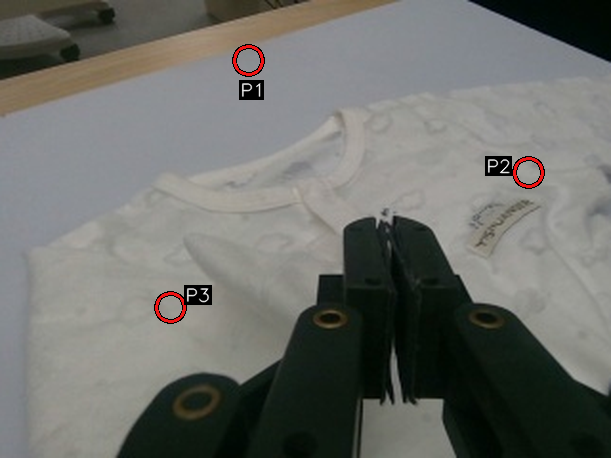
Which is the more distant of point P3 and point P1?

point P1

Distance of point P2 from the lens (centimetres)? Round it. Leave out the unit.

22

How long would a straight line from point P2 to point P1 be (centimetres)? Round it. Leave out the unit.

22

